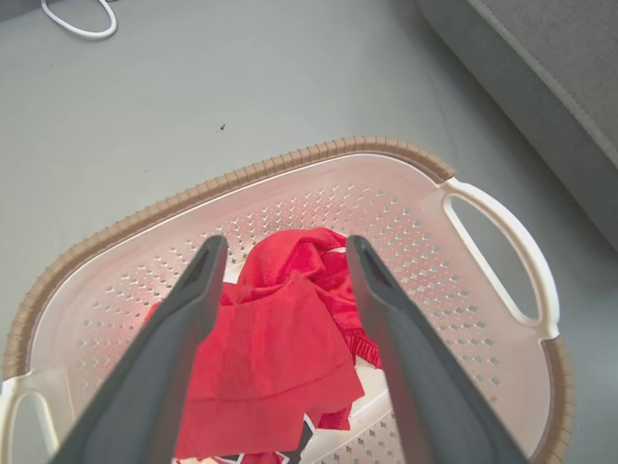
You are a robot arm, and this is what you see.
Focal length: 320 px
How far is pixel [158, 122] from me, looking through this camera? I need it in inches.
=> 15 in
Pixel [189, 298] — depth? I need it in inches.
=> 3 in
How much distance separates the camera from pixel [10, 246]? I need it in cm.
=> 31 cm
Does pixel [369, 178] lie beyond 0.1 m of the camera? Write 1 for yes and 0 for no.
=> 1
